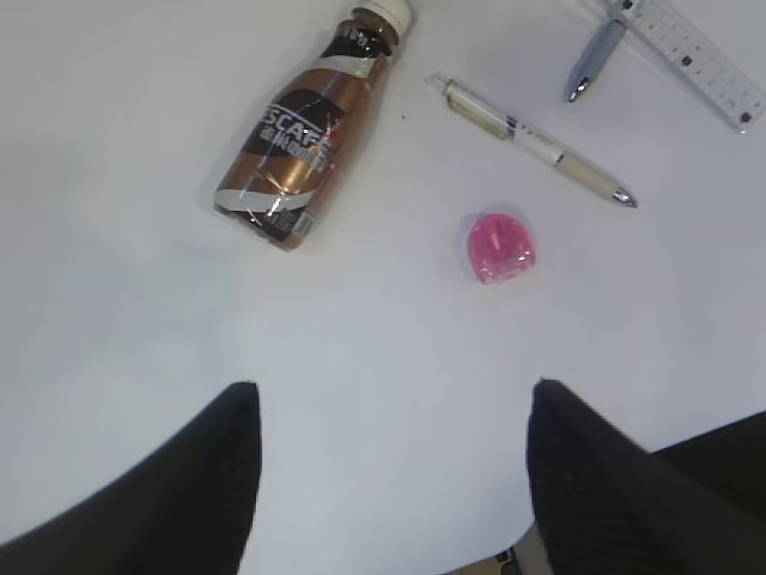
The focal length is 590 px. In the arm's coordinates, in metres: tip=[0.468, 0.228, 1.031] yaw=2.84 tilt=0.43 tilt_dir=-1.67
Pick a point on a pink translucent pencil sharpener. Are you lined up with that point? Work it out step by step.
Pink translucent pencil sharpener: at (500, 248)
Going straight down, the gripper lands at: (424, 339)
Gap right in the picture: about 0.046 m
Gap up in the picture: about 0.057 m
Picture right, in the arm's axes = (cos(yaw), sin(yaw)) = (cos(2.84), sin(2.84)) = (-0.955, 0.297)
Picture up, in the arm's axes = (-sin(yaw), cos(yaw)) = (-0.297, -0.955)
Move = gap right * picture right + gap up * picture up = 0.046 * (-0.955, 0.297) + 0.057 * (-0.297, -0.955) = (-0.061, -0.041) m
Goal = tip + move = (0.468, 0.228) + (-0.061, -0.041) = (0.407, 0.187) m
Length of the move = sqrt((-0.061)^2 + (-0.041)^2) = 0.073 m
Lined up (within 0.02 m)? 0.073 >= 0.02, so no
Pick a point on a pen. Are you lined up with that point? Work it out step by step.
Pen: at (463, 102)
Going straight down, the gripper lands at: (424, 339)
Gap right in the picture: about 0.024 m
Gap up in the picture: about 0.150 m
Picture right, in the arm's axes = (cos(yaw), sin(yaw)) = (cos(2.84), sin(2.84)) = (-0.955, 0.297)
Picture up, in the arm's axes = (-sin(yaw), cos(yaw)) = (-0.297, -0.955)
Move = gap right * picture right + gap up * picture up = 0.024 * (-0.955, 0.297) + 0.150 * (-0.297, -0.955) = (-0.067, -0.136) m
Goal = tip + move = (0.468, 0.228) + (-0.067, -0.136) = (0.401, 0.092) m
Length of the move = sqrt((-0.067)^2 + (-0.136)^2) = 0.152 m
Lined up (within 0.02 m)? 0.152 >= 0.02, so no
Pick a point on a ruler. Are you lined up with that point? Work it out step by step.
Ruler: at (689, 54)
Going straight down, the gripper lands at: (424, 339)
Gap right in the picture: about 0.161 m
Gap up in the picture: about 0.177 m
Picture right, in the arm's axes = (cos(yaw), sin(yaw)) = (cos(2.84), sin(2.84)) = (-0.955, 0.297)
Picture up, in the arm's axes = (-sin(yaw), cos(yaw)) = (-0.297, -0.955)
Move = gap right * picture right + gap up * picture up = 0.161 * (-0.955, 0.297) + 0.177 * (-0.297, -0.955) = (-0.206, -0.121) m
Goal = tip + move = (0.468, 0.228) + (-0.206, -0.121) = (0.262, 0.107) m
Length of the move = sqrt((-0.206)^2 + (-0.121)^2) = 0.239 m
Lined up (within 0.02 m)? 0.239 >= 0.02, so no
